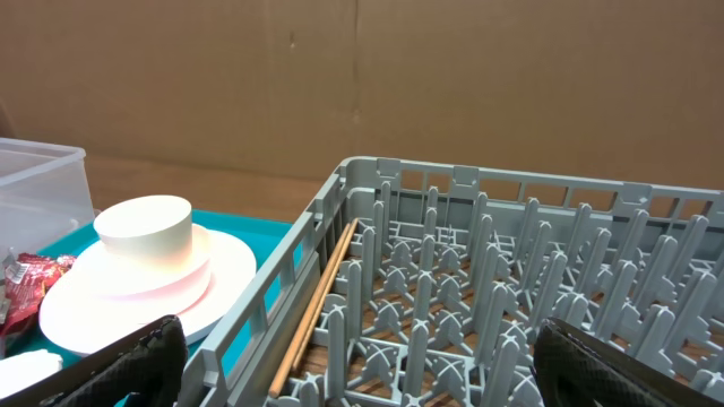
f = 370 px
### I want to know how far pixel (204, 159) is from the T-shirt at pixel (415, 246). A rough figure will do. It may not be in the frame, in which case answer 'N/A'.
N/A

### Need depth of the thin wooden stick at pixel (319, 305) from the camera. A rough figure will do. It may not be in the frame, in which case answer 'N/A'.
319 millimeters

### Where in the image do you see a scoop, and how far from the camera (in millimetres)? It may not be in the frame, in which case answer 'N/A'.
N/A

